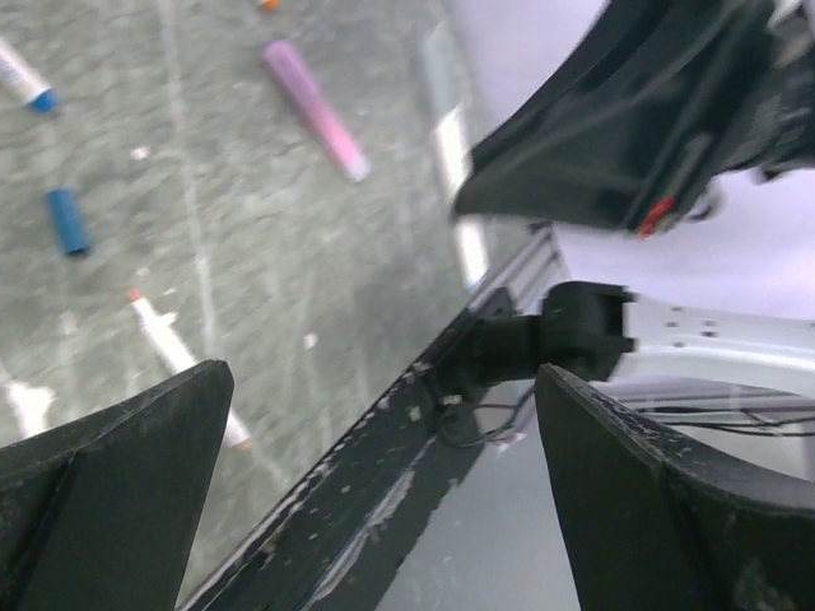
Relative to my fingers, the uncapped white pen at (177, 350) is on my left.
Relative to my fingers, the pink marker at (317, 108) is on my left.
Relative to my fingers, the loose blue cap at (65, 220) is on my left.
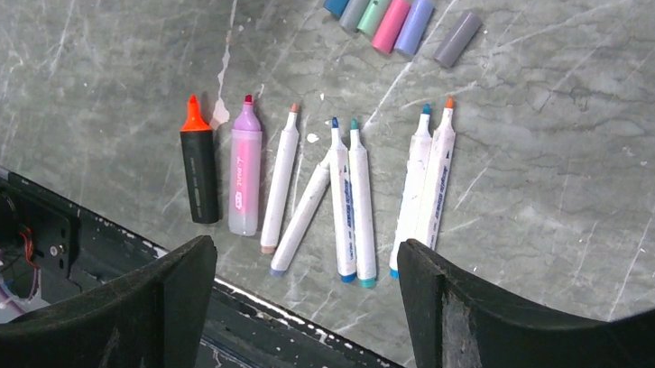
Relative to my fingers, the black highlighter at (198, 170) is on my left.
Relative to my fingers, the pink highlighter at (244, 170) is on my left.
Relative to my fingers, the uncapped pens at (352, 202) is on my right.
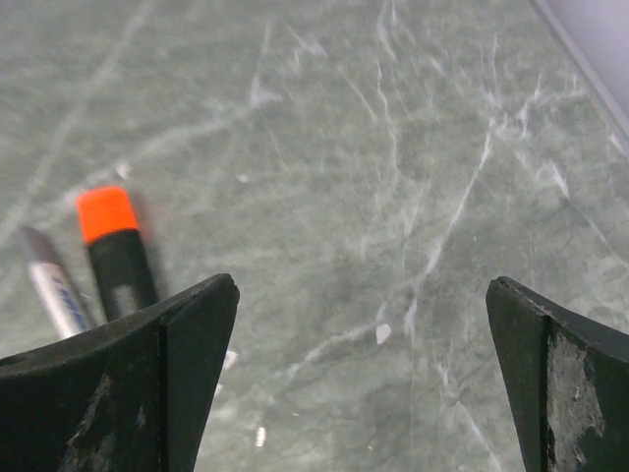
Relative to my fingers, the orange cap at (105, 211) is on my left.
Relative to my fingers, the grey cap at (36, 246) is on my left.
